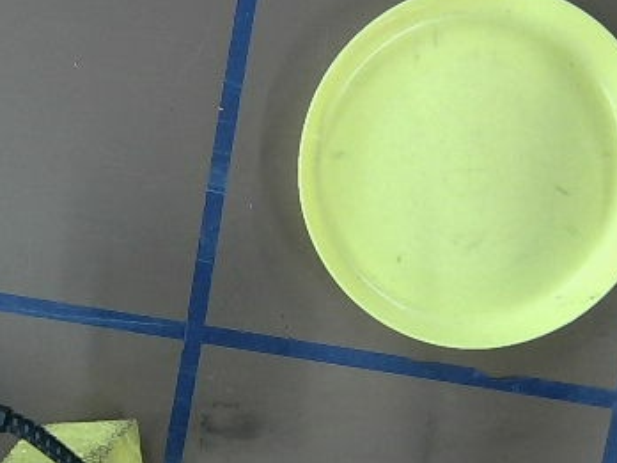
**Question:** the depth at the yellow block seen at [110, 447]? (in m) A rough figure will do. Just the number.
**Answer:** 0.39

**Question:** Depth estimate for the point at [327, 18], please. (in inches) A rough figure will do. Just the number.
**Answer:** 17

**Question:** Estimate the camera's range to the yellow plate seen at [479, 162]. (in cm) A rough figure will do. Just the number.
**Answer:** 44

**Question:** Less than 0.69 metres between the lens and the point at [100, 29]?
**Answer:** Yes.

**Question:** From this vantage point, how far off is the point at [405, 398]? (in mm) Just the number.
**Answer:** 447

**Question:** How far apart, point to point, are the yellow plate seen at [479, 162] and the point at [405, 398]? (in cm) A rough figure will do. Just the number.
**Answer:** 13

